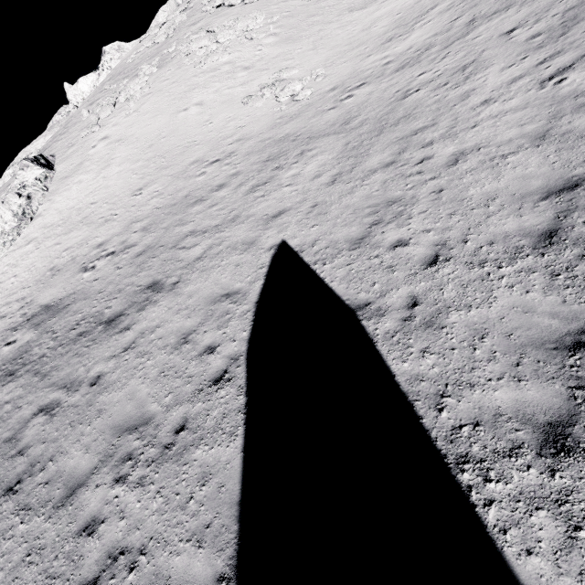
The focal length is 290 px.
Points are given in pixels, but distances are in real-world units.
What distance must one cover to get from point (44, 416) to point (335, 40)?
26716 mm

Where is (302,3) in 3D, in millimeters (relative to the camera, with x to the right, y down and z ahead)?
(844, -25453, 25734)

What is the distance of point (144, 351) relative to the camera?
8922 mm

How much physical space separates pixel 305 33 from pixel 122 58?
89.9 feet

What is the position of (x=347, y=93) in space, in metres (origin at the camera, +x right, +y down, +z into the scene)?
(2.98, -10.72, 15.77)

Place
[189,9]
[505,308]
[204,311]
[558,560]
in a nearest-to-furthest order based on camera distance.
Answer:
[558,560] → [505,308] → [204,311] → [189,9]

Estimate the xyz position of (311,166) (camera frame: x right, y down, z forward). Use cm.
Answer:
(82, -550, 1279)

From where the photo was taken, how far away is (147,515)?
5.51 m

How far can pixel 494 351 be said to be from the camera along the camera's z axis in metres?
5.13

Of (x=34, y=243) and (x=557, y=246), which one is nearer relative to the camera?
(x=557, y=246)

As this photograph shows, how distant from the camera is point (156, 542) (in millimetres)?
5113

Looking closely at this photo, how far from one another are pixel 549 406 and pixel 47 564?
365 inches

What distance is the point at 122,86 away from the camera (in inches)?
1099

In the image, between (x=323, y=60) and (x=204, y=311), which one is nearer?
(x=204, y=311)

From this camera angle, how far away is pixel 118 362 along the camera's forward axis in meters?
9.05

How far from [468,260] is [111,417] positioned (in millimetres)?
9578

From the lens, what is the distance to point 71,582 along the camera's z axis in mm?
5188

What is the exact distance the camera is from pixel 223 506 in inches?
201

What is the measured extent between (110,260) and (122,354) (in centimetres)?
725

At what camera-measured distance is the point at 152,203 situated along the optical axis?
654 inches

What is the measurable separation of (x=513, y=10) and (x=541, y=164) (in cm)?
1170

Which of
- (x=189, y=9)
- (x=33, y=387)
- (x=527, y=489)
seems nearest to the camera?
(x=527, y=489)

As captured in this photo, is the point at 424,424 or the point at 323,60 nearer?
the point at 424,424
